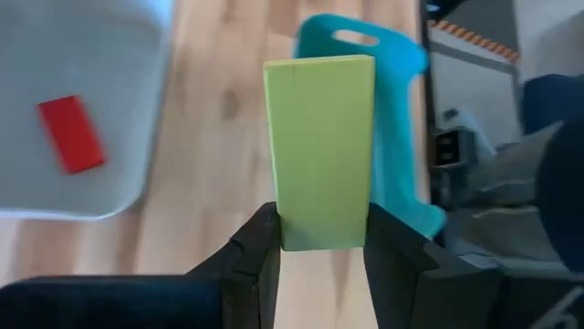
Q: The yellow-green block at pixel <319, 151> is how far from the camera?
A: Approximately 9 cm.
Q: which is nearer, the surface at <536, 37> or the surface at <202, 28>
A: The surface at <202, 28>.
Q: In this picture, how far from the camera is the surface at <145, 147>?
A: Approximately 27 cm.
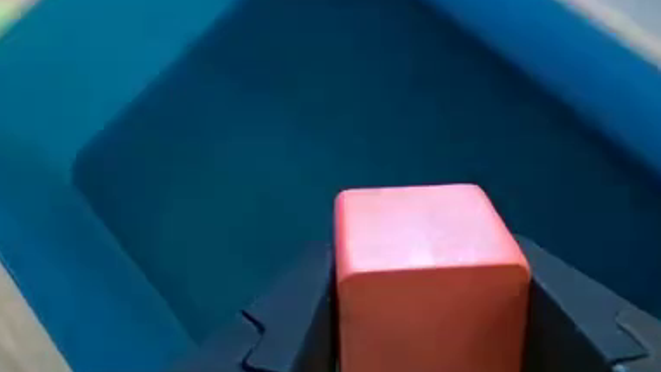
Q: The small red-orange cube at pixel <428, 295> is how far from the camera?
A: Approximately 8 cm.
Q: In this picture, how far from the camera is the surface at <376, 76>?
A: Approximately 25 cm.
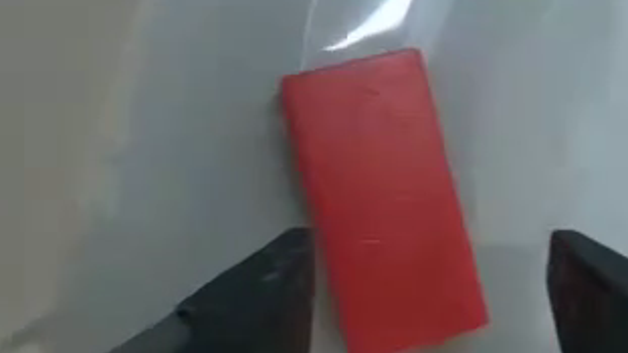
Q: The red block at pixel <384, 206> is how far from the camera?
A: Approximately 13 cm.
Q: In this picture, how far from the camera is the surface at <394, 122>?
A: Approximately 13 cm.
